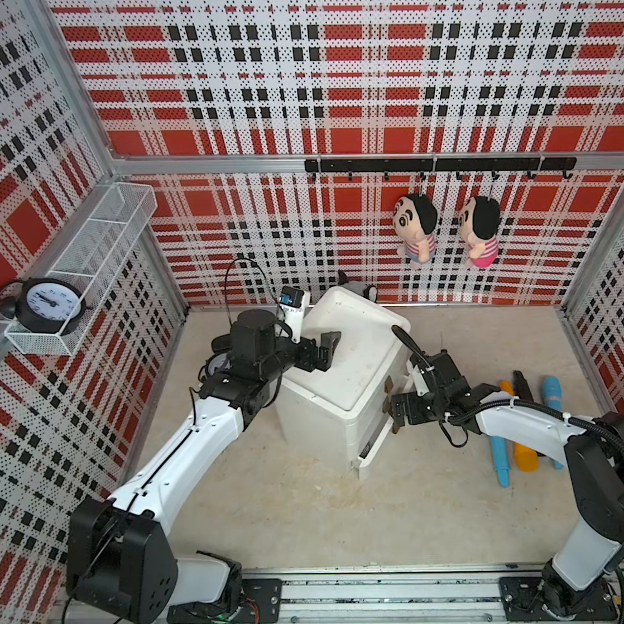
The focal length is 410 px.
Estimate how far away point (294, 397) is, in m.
0.744
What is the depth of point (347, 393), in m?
0.756
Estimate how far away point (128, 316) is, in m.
1.011
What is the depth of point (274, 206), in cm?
102.7
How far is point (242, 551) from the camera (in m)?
0.814
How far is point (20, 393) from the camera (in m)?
0.686
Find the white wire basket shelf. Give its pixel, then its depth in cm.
(91, 258), 80.2 cm
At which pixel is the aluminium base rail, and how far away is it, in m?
(450, 620), 0.735 m
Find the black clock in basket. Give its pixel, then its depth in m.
(50, 305), 0.650 m
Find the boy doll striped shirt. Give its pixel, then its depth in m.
(415, 216), 0.929 m
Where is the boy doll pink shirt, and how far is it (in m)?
(480, 216), 0.954 m
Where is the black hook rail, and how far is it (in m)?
(529, 164), 0.906 m
